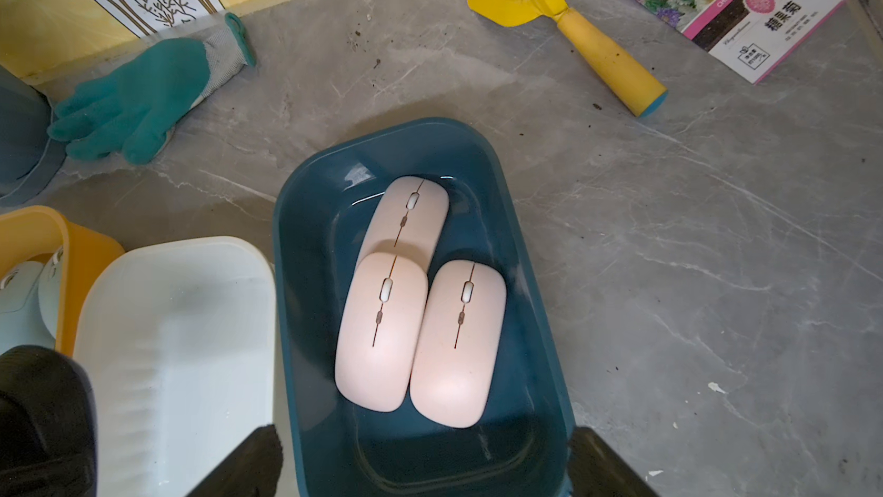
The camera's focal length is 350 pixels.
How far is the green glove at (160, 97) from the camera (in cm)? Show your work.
True size ≈ 21.7 cm
Opposite edges: (67, 149), (250, 48)
Size in pixels = √((250 - 67)² + (149 - 48)²) = 209 px
Distance = focal length × true size / size in pixels = 350 × 21.7 / 209 = 36.3 cm
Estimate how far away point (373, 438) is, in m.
0.27
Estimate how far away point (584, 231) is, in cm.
27.9
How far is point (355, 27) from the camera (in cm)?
36.8
